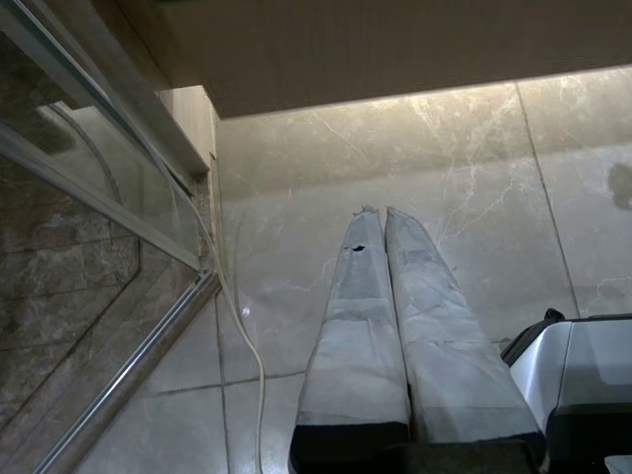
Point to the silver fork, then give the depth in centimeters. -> No silver fork in view
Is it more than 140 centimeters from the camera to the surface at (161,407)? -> No
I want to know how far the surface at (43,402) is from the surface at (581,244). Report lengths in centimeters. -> 84.4 centimeters
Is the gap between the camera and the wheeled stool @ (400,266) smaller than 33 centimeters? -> No wheeled stool in view
